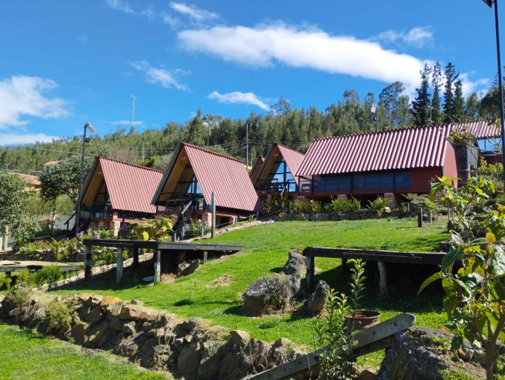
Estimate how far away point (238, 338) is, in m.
7.207
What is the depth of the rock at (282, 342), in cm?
664.8
